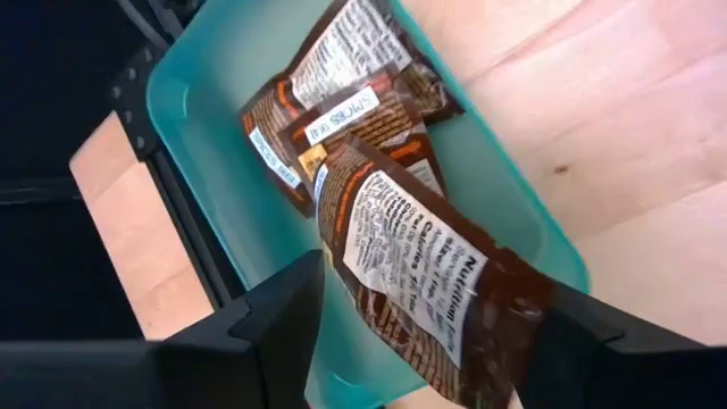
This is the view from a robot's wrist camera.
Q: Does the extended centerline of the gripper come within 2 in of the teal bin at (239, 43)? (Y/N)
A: N
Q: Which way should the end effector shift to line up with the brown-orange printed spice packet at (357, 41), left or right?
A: Left.
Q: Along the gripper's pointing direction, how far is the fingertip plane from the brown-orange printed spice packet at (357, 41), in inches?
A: Roughly 3.5 in ahead of the tips.
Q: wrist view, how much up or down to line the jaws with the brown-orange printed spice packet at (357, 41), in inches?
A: The brown-orange printed spice packet at (357, 41) is 2.7 in up.
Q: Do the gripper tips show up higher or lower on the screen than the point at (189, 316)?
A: In the 2D image, the gripper tips appear higher than the point at (189, 316).
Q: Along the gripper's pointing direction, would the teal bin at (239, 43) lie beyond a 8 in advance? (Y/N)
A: N
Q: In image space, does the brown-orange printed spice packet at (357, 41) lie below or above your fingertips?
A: In the shot, the brown-orange printed spice packet at (357, 41) is above the fingertips.
